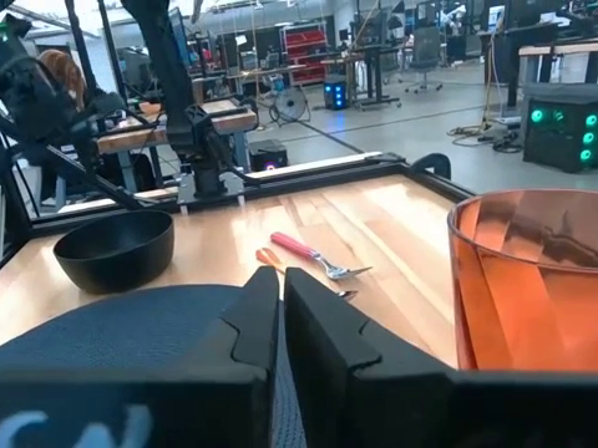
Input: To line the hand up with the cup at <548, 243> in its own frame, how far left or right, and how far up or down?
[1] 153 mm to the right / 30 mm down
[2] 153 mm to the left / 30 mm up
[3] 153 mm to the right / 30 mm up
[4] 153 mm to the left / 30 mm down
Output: 1
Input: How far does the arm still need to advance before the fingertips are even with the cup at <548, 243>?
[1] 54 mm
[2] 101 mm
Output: 2
